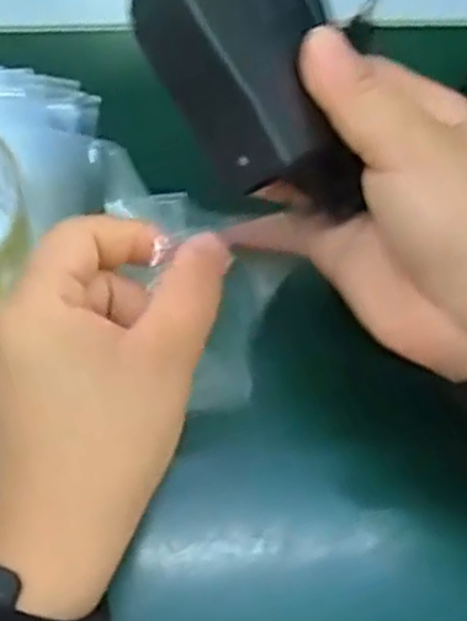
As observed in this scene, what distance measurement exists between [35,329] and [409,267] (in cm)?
11.7

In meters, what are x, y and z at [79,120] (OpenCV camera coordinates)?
(-0.076, -0.093, 0.393)

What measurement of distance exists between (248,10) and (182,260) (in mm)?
78

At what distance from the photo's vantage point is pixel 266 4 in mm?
260

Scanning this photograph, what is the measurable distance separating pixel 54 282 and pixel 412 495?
0.674ft

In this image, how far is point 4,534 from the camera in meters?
0.232

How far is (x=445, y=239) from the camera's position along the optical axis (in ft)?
0.820

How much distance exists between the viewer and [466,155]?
0.246 metres

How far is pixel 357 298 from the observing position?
11.33 inches

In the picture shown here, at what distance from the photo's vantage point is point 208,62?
0.804 ft

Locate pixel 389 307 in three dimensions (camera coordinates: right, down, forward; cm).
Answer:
(5.1, -0.1, 27.7)

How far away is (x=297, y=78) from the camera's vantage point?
0.260 metres

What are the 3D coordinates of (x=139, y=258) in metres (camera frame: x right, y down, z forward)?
(-0.031, -0.017, 0.263)

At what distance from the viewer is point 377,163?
0.254 metres

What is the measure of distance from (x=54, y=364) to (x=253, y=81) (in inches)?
4.07

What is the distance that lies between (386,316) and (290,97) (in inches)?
3.10

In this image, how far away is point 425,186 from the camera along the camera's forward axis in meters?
0.249
